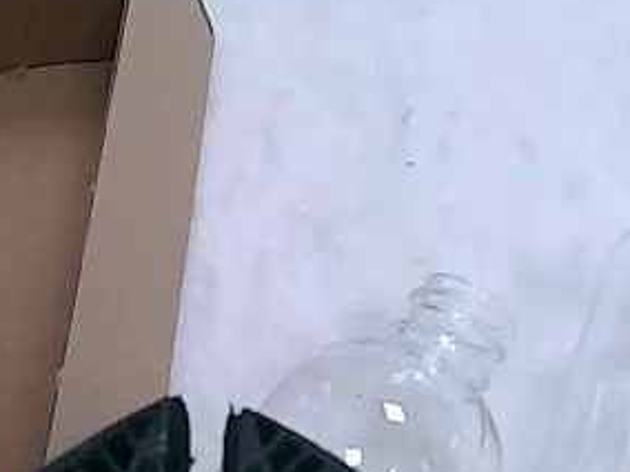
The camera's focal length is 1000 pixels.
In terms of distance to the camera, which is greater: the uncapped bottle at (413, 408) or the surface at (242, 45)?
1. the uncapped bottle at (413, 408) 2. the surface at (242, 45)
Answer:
2
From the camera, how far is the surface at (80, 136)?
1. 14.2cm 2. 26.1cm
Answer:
2
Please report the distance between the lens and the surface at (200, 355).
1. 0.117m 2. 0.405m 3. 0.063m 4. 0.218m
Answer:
4
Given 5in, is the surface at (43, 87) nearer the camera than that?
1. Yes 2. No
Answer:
2
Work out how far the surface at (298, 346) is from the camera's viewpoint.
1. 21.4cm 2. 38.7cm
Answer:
1
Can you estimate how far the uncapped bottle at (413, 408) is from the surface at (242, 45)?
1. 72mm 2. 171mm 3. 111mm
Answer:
3
